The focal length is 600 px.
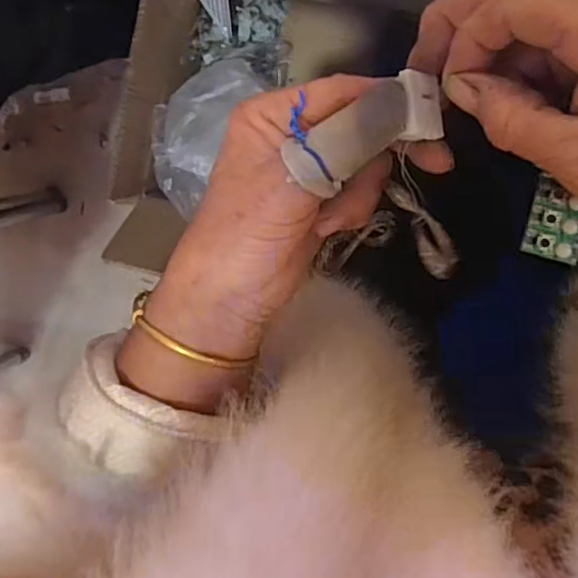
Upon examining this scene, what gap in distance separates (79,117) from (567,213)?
92.8cm

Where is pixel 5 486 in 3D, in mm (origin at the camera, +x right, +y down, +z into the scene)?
(-115, 78, 275)

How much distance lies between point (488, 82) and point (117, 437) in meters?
0.207

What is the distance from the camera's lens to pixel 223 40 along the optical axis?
85.5cm

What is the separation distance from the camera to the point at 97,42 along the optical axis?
60.9 centimetres

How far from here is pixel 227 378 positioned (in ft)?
0.905

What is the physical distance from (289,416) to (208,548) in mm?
63

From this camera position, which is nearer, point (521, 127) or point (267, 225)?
point (521, 127)

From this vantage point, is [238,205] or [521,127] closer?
[521,127]

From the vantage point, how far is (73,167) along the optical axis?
101.4cm

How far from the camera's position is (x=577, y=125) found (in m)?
0.186

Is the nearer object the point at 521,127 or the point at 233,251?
the point at 521,127

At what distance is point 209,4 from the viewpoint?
32.49 inches

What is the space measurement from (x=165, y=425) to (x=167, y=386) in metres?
0.016

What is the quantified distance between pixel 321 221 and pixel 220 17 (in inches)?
27.09

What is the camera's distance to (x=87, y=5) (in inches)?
22.66

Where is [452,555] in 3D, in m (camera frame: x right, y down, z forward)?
(0.059, 0.092, 0.228)

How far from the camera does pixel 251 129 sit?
9.78 inches

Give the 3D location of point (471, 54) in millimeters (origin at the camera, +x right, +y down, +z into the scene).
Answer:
(67, -86, 205)

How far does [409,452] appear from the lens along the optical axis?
0.262 metres

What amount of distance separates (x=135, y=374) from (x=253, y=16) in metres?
0.732
